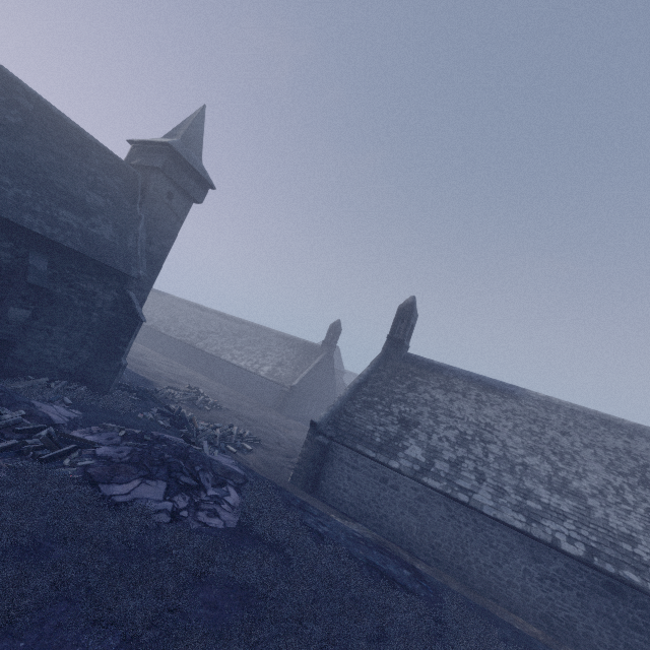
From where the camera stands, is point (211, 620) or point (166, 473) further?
point (166, 473)

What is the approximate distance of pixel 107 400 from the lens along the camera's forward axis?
55.0 ft

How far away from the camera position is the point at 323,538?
12.1 meters

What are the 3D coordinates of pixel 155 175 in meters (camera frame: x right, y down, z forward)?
(-10.63, -9.41, 20.42)

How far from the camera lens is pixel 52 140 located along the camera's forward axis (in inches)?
633

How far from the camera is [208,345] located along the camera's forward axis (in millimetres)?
43969

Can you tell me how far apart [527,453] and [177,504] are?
15165 millimetres

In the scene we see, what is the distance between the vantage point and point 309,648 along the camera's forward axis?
266 inches

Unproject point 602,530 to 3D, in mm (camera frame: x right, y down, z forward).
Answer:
(10563, 7821, 12359)

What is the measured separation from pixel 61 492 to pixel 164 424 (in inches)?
345

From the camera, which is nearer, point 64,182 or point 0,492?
point 0,492

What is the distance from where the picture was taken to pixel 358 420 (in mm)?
17297

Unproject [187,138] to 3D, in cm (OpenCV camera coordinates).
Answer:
(-934, -1265, 2206)

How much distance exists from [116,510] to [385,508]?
10665 mm

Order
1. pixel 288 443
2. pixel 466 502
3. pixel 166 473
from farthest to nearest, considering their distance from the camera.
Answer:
pixel 288 443 > pixel 466 502 > pixel 166 473

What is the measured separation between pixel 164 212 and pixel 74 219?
610 cm

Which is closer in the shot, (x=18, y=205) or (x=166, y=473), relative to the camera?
(x=166, y=473)

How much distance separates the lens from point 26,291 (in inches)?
543

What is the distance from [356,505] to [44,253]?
18472 millimetres

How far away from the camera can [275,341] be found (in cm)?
4469

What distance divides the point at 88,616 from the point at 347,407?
13.5m

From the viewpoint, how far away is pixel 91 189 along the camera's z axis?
17.4m

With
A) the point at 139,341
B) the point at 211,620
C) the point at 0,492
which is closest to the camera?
the point at 211,620
